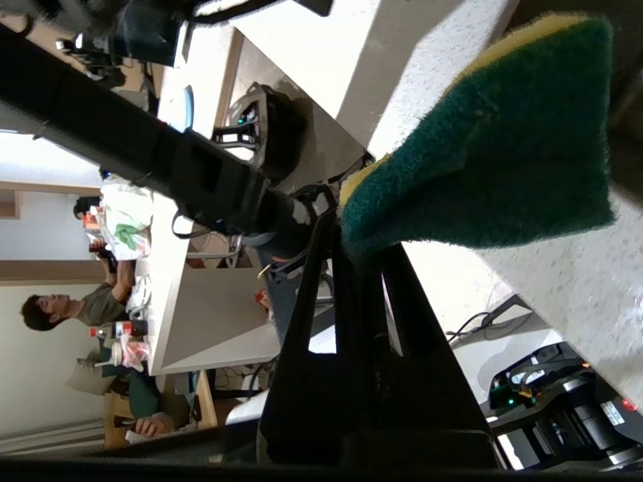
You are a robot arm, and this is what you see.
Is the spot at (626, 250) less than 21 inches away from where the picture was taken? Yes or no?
Yes.
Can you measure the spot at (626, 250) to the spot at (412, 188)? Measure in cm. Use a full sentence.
The actual distance between the spot at (626, 250) and the spot at (412, 188) is close to 24.4 centimetres.
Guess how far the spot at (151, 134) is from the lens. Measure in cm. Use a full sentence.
Seen from the camera, the spot at (151, 134) lies at a depth of 41.0 centimetres.
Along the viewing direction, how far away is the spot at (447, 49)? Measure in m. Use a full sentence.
The spot at (447, 49) lies at roughly 0.393 metres from the camera.
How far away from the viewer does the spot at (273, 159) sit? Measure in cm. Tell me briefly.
The spot at (273, 159) sits 223.9 centimetres from the camera.
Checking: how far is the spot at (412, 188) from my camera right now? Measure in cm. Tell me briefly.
The spot at (412, 188) is at a depth of 9.8 centimetres.
